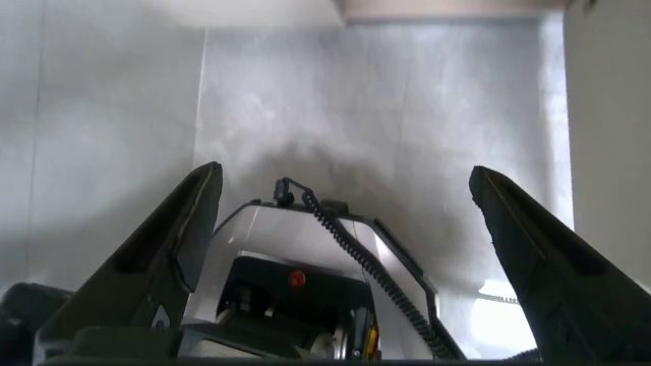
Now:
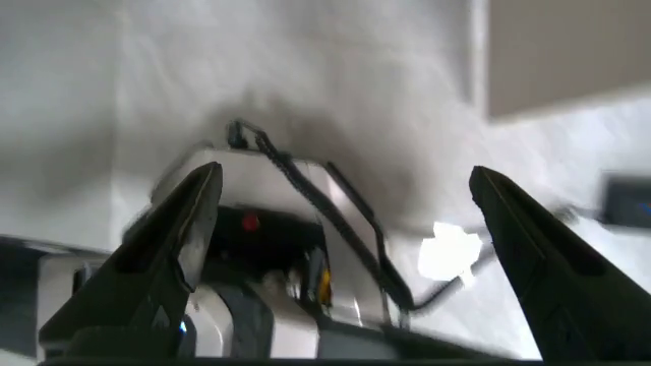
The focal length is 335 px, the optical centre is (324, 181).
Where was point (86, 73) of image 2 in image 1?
[145, 184]
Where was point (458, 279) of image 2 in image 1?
out of view
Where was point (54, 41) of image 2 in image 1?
[120, 162]
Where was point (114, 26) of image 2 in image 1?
[171, 137]
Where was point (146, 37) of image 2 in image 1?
[199, 140]
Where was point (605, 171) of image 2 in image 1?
out of view
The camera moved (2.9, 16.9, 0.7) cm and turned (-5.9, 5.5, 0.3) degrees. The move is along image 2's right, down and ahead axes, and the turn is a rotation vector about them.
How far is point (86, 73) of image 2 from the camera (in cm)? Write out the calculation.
Same point in image 1: (145, 184)
Lens distortion: small
With the camera's turn undone = (145, 184) rotated by (5.9, -5.5, -0.3) degrees = (100, 150)
Shift in y = 150 - 73 = 77 px
Pixels from centre = 150 - 181 = -31 px
Depth = (focal length · move down - pixels from centre · move ahead) / shift = (335 · 16.9 - (-31) · 0.7) / 77 = (5661.5 - (-21.7)) / 77 = 5683.2 / 77 = 73.8 cm
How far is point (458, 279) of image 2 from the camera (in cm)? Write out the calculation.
Same point in image 1: out of view, so can't triangulate
Depth by eye ≈ 76.8 cm
